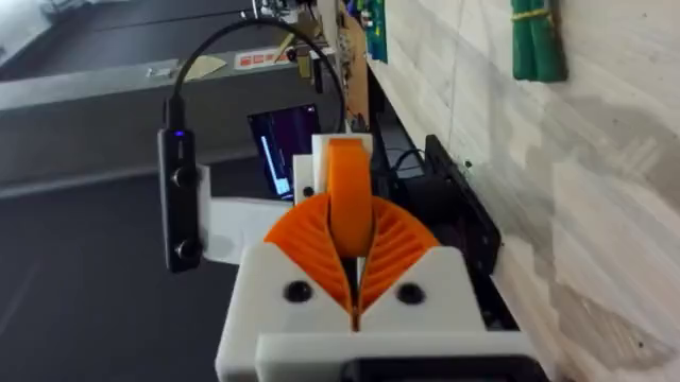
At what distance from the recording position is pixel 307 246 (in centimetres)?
16.4

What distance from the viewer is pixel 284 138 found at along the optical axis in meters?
2.31

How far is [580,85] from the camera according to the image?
0.25 meters

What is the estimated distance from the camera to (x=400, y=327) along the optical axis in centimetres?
12.5

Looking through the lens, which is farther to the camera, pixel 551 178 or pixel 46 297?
pixel 46 297

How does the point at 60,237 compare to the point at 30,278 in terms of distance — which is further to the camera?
the point at 60,237

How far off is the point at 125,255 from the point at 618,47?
2107mm

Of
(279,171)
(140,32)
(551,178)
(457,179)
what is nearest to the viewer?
(551,178)

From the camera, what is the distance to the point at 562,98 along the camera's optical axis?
0.867ft

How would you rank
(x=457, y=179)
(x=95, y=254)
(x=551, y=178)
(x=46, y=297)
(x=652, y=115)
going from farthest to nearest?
(x=95, y=254)
(x=46, y=297)
(x=457, y=179)
(x=551, y=178)
(x=652, y=115)

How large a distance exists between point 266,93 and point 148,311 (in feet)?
8.97

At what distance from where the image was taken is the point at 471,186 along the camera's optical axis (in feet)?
1.45

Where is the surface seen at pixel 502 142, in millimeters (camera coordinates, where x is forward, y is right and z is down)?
(357, 144, -39)

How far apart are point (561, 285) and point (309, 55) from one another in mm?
2857

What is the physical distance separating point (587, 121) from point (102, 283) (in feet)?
6.53

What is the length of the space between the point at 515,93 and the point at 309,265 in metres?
0.25

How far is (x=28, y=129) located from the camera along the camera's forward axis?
9.165ft

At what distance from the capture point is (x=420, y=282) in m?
0.14

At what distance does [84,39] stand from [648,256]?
5692mm

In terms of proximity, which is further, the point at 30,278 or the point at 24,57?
the point at 24,57

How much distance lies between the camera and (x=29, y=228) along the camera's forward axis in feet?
6.99

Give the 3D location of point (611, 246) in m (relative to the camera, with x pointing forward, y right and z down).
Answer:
(0.243, 0.167, 0.039)

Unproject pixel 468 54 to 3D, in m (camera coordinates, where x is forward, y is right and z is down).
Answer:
(0.392, 0.124, -0.132)
